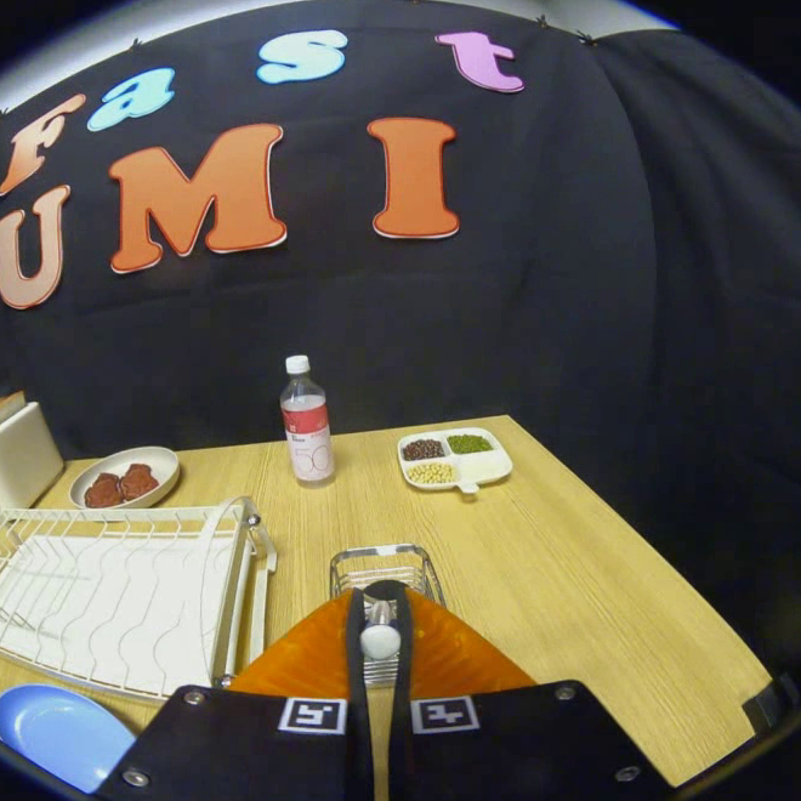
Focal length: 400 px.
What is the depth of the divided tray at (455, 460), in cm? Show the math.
Real size ≈ 14.5 cm
Edges: (400, 469), (509, 455)
Apparent size = √((509 - 400)² + (469 - 455)²) = 110 px
Depth = focal length · real size / apparent size = 400 · 14.5 / 110 = 52.7 cm
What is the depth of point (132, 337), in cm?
62.0
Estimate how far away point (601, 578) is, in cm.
29.4
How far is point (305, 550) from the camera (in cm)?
38.8
